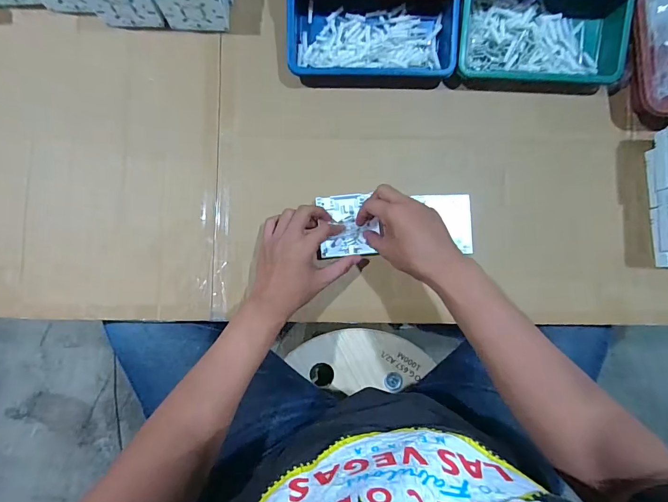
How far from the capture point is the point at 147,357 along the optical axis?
523 mm

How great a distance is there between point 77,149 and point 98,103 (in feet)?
0.244

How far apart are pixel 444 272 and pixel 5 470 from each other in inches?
60.67

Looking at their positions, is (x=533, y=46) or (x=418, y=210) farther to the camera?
(x=533, y=46)

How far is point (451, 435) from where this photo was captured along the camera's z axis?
34.5 centimetres

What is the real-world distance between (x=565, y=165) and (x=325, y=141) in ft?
1.197

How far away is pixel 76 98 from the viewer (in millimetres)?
526

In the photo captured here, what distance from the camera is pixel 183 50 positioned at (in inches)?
21.19

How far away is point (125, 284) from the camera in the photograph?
1.703 feet

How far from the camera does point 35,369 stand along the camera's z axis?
118.8 centimetres

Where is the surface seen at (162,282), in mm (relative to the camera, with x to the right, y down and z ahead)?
(-241, 43, 523)

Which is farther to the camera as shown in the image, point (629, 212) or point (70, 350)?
point (70, 350)

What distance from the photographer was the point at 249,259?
537mm

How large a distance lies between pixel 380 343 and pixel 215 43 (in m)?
0.522

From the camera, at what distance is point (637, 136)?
22.21 inches

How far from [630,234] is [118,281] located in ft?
2.393

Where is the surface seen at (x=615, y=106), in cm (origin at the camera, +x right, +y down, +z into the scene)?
(41.5, -21.4, 57.2)

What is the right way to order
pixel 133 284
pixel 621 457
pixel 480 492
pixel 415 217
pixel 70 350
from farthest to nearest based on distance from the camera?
pixel 70 350
pixel 133 284
pixel 415 217
pixel 621 457
pixel 480 492

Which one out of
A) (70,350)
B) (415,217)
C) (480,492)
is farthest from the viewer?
(70,350)

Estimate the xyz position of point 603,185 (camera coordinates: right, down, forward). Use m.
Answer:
(0.393, -0.096, 0.568)

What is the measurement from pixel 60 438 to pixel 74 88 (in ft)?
4.062

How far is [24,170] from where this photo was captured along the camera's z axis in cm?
52.0

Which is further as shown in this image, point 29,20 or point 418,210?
point 29,20
